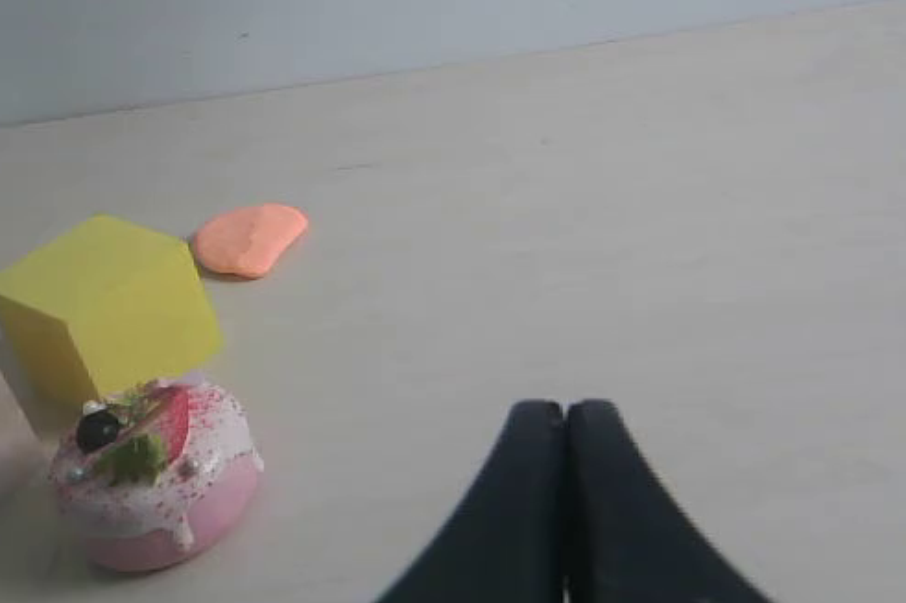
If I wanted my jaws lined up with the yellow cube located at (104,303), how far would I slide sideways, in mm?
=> 181 mm left.
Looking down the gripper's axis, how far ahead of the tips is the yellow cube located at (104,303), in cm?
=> 23.5 cm.
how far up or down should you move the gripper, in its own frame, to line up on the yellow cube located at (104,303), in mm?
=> 89 mm down.
